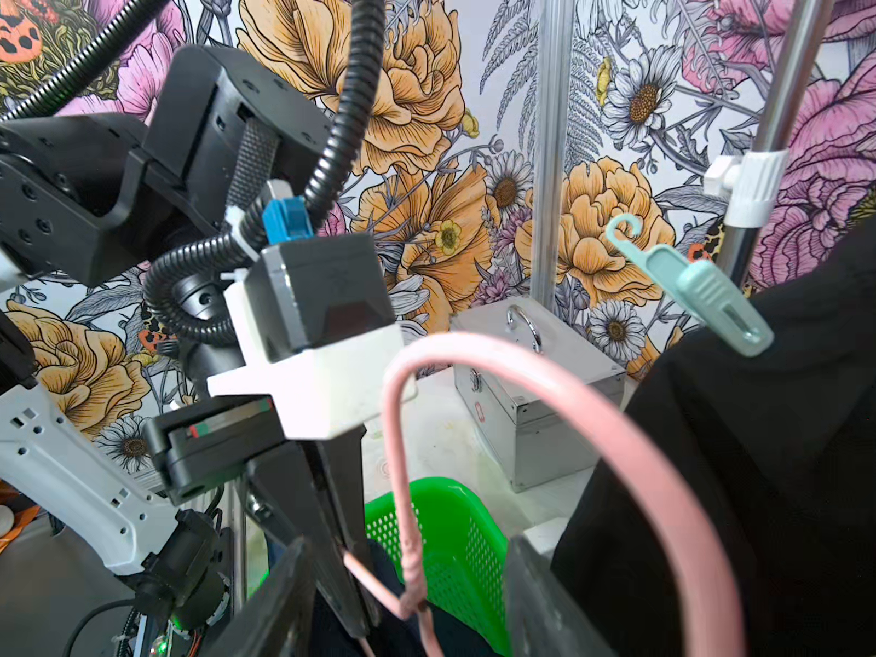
In the wrist image, what vertical offset does the teal clothespin have from the end effector's pointing axis? Reply in plain English.
Viewed through the wrist-mounted camera, the teal clothespin is displaced vertically from the gripper's boresight by 46 millimetres up.
how far forward along the approach axis is the teal clothespin relative to the finger tips
Reply in plain English.
The forward distance from the fingertips along the approach axis to the teal clothespin is 67 millimetres.
does the gripper need to shift right to line up with the teal clothespin
Write 1 for yes and 0 for no.
1
